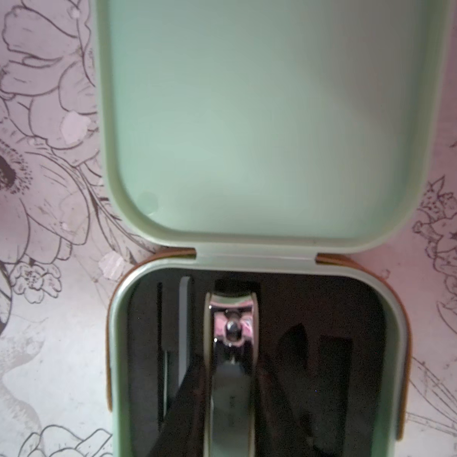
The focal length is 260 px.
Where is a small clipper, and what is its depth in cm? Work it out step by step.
Pixel: (231, 313)
Opposite edges: (207, 374), (253, 375)
Apparent span = √((253 − 207)² + (375 − 374)²) = 46 px
Real span ≈ 1.5 cm
Depth = focal length × real span / apparent span = 260 × 1.5 / 46 = 8.5 cm
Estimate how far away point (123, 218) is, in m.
0.094
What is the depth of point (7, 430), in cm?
12.7
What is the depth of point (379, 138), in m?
0.093
